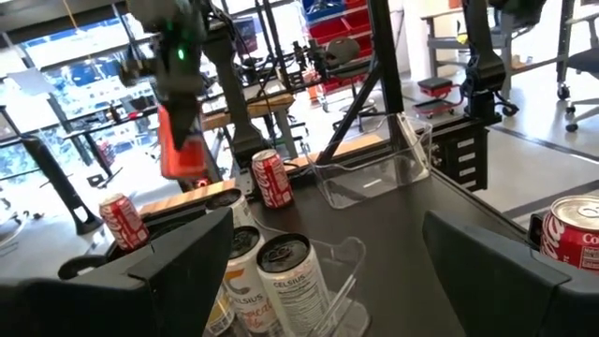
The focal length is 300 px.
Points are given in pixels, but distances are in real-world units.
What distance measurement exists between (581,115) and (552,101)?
20.58 inches

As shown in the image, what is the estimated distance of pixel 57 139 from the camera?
154.68 inches

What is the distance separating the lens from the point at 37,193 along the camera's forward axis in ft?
13.241

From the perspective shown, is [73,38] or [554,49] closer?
[554,49]

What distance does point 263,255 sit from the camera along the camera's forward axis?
29.2 centimetres

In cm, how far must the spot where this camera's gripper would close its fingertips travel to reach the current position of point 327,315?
21.2

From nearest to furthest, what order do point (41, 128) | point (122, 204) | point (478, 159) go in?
point (122, 204), point (478, 159), point (41, 128)

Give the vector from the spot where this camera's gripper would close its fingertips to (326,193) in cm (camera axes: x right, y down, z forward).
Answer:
(4.0, 2.7, 53.4)

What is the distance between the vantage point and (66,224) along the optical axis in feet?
11.570

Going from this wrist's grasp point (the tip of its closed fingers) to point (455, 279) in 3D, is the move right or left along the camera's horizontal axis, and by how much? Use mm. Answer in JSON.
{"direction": "right", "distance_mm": 35}

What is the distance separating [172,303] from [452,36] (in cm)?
454.5

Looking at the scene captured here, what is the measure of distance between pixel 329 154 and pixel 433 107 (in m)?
3.097

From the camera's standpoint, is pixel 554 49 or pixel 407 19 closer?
pixel 554 49

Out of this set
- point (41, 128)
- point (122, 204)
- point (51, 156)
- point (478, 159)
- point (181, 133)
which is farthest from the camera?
point (41, 128)

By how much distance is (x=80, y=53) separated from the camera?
4070 mm

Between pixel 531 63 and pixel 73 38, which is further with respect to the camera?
pixel 73 38

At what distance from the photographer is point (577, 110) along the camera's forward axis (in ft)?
8.843

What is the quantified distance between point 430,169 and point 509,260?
0.644 m

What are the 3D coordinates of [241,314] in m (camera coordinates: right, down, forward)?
(-0.069, 0.158, 0.335)

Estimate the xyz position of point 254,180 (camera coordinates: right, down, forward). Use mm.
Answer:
(-121, 21, 755)

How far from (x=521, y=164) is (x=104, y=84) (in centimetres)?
473.7

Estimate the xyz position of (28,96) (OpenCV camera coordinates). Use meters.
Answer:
(-3.432, -0.936, 3.755)

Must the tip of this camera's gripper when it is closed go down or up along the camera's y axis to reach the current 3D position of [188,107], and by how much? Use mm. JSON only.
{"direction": "up", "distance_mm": 110}

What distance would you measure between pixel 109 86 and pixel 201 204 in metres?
4.132

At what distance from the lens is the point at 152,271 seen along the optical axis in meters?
0.063

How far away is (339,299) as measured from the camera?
29.2cm

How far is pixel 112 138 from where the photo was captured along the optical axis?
13.720 feet
